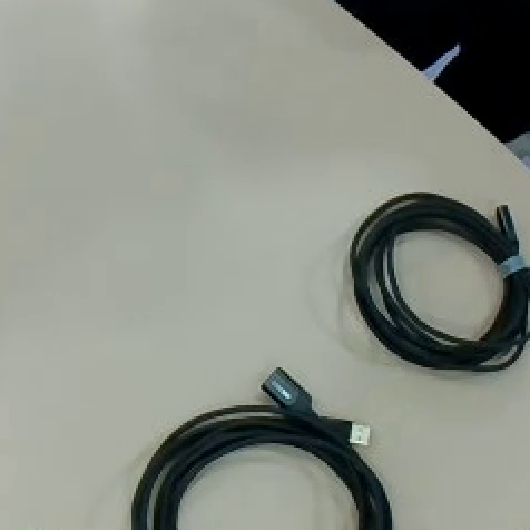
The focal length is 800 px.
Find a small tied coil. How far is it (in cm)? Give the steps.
Location: (519, 283)
Endpoints: (400, 197), (492, 370)
Size in pixels = √((492 - 400)² + (370 - 197)²) = 196 px
Actual size ≈ 13.8 cm
Depth = focal length × actual size / size in pixels = 800 × 13.8 / 196 = 56.3 cm
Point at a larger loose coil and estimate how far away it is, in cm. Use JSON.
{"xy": [375, 528], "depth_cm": 47.8}
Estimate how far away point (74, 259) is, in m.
0.52
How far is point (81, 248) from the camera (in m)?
0.53
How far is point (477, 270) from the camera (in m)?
0.57
